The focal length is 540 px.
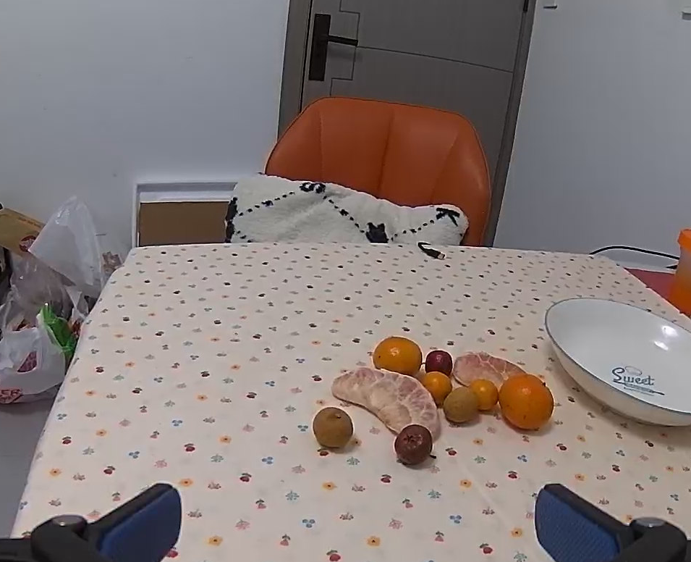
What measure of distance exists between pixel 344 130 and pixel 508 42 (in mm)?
1078

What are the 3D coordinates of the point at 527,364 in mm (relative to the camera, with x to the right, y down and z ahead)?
(167, 74, 472)

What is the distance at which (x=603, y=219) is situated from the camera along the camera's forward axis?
1484 millimetres

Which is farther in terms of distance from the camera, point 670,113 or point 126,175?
point 126,175

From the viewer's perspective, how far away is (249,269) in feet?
2.011

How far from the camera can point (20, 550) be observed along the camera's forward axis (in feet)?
0.256

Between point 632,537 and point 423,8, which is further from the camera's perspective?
point 423,8

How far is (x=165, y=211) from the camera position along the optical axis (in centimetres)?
173.6

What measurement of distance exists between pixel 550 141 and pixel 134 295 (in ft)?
5.276

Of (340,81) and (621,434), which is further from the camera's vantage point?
(340,81)

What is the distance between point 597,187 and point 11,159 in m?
1.948

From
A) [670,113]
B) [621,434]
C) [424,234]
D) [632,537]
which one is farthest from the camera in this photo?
[670,113]

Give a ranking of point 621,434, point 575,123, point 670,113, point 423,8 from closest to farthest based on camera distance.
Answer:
point 621,434 < point 670,113 < point 575,123 < point 423,8

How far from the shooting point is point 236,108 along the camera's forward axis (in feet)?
5.782

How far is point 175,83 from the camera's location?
66.00 inches

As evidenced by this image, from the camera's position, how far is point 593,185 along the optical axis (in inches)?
60.14

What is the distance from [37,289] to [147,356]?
4.746 feet

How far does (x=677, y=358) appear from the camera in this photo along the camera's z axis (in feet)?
1.579

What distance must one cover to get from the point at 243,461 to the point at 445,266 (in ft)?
1.392

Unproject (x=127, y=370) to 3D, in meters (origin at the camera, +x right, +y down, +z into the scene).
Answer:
(-0.177, 0.068, 0.407)

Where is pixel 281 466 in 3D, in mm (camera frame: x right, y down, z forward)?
(-42, 117, 327)

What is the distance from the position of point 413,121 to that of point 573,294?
651 mm

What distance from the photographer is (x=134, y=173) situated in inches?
69.36
